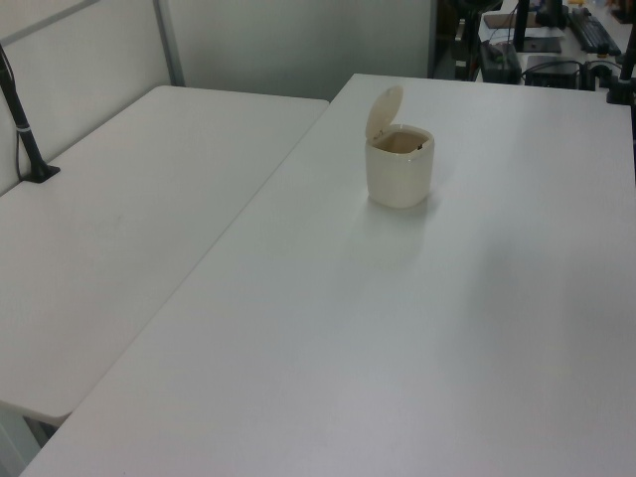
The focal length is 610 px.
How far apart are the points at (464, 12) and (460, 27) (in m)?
0.023
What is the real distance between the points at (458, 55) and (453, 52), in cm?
2.1
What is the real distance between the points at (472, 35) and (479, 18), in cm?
3.2
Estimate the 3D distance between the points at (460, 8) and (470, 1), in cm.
1.8
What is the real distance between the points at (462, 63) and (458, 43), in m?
0.070
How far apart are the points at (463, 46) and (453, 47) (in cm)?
1.7
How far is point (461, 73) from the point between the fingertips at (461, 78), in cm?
1.9
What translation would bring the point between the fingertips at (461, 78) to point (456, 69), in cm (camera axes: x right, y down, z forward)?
-1.2, -1.2, -1.4
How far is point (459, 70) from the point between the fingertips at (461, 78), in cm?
2.5
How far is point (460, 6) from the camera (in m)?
0.940
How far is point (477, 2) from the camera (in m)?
0.931
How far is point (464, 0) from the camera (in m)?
0.932
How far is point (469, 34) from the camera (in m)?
0.971
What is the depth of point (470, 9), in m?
0.938
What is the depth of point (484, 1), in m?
0.934
